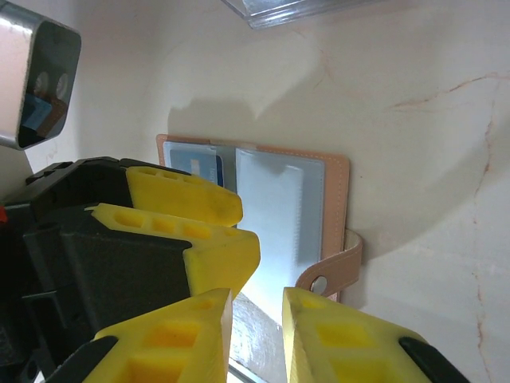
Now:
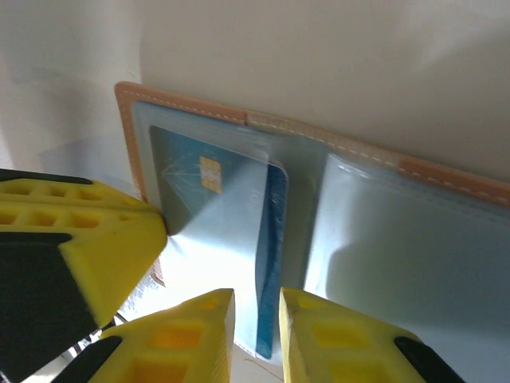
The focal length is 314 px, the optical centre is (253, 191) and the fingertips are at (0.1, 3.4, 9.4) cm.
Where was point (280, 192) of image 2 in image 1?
[222, 169]
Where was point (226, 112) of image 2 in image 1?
[202, 140]
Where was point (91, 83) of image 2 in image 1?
[144, 137]
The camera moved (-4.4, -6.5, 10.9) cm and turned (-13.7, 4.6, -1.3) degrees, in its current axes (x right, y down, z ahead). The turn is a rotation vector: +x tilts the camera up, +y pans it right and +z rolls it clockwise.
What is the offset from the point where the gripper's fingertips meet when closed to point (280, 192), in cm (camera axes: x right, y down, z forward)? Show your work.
Same point in image 1: (222, 169)
Lens distortion: small
Without the rotation = (222, 169) rotated by (13.7, -4.6, 1.3) degrees = (195, 89)
Parallax in y = 89 - 192 = -103 px
Pixels from centre = 89 - 191 = -102 px
Depth = (focal length * move down - pixels from centre * move ahead) / parallax = (314 * (-6.5) - (-102) * 10.9) / (-103) = (-2041 - (-1111.8)) / (-103) = -929.2 / (-103) = 9.0 cm
Right of the camera = (x - centre x) * depth / focal length = (280 - 253) * 9.0 / 314 = 0.8 cm
Down from the camera = (y - centre y) * depth / focal length = (192 - 191) * 9.0 / 314 = 0.0 cm
Offset = (right, down, depth) - fingertips = (0.8, 0.0, 9.0) - (0.1, 3.4, 9.4) = (0.7, -3.4, -0.4) cm
Is that point where the fingertips would close? no
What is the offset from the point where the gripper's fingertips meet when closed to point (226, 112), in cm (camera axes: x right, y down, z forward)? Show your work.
Same point in image 1: (202, 140)
Lens distortion: small
Without the rotation = (202, 140) rotated by (13.7, -4.6, 1.3) degrees = (173, 55)
Parallax in y = 55 - 112 = -57 px
Pixels from centre = 55 - 191 = -136 px
Depth = (focal length * move down - pixels from centre * move ahead) / parallax = (314 * (-6.5) - (-136) * 10.9) / (-57) = (-2041 - (-1482.4)) / (-57) = -558.6 / (-57) = 9.8 cm
Right of the camera = (x - centre x) * depth / focal length = (226 - 253) * 9.8 / 314 = -0.8 cm
Down from the camera = (y - centre y) * depth / focal length = (112 - 191) * 9.8 / 314 = -2.5 cm
Offset = (right, down, depth) - fingertips = (-0.8, -2.5, 9.8) - (0.1, 3.4, 9.4) = (-0.9, -5.9, 0.4) cm
Is that point where the fingertips would close? no
